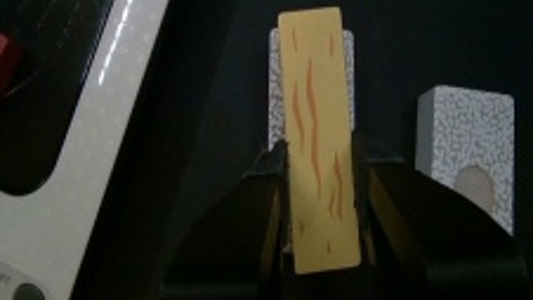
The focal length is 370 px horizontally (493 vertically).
Query: how wide the egg block is (millimeters)? Number only.
Result: 23
Query: So how far away from us is the egg block in this picture (millimeters)? Number only.
Result: 135
